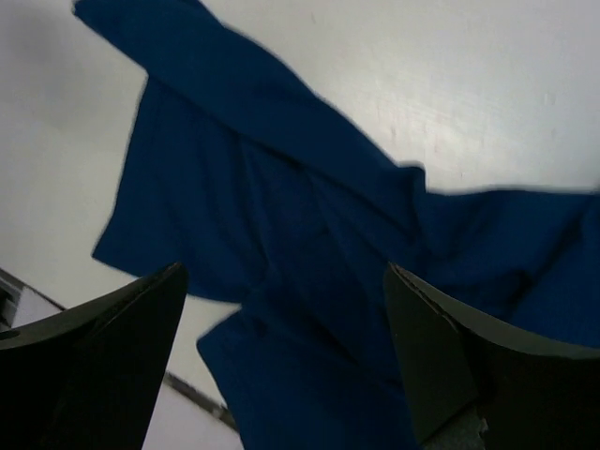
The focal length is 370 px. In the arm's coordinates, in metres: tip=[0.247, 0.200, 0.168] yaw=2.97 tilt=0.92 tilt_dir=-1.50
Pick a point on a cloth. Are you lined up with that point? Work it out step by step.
Cloth: pixel (300, 234)
Where the gripper would land if it went straight down: (347, 251)
Gap right in the picture ≈ -0.039 m
Gap up in the picture ≈ 0.013 m
Picture right, in the arm's axes = (cos(yaw), sin(yaw)) = (cos(2.97), sin(2.97)) = (-0.985, 0.171)
Picture up, in the arm's axes = (-sin(yaw), cos(yaw)) = (-0.171, -0.985)
Move = gap right × picture right + gap up × picture up = -0.039 × (-0.985, 0.171) + 0.013 × (-0.171, -0.985) = (0.036, -0.019) m
Target = tip + move = (0.247, 0.200) + (0.036, -0.019) = (0.283, 0.181) m
Length of the move = √(0.036² + (-0.019)²) = 0.041 m
Lined up (within 0.02 m)? 0.041 ≥ 0.02, so no
